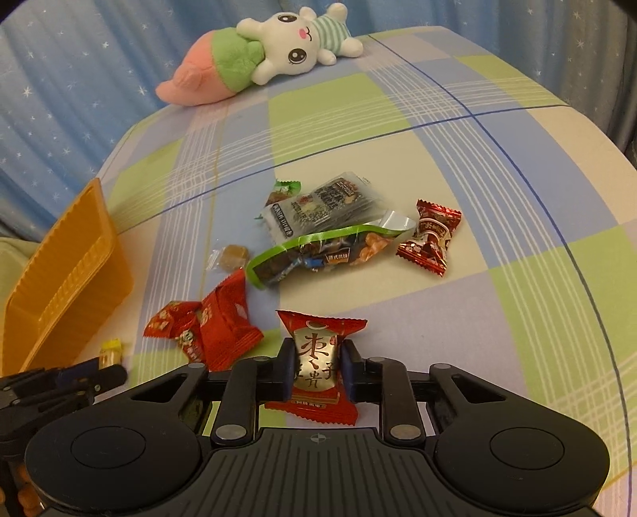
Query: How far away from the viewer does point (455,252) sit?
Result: 19.0 cm
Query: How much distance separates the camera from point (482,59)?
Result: 31.7 cm
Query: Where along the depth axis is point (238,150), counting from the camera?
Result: 33.2 cm
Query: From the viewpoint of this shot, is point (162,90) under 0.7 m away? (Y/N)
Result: Y
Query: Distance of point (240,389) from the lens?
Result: 7.6 cm
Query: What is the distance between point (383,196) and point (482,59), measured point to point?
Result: 35.1 cm
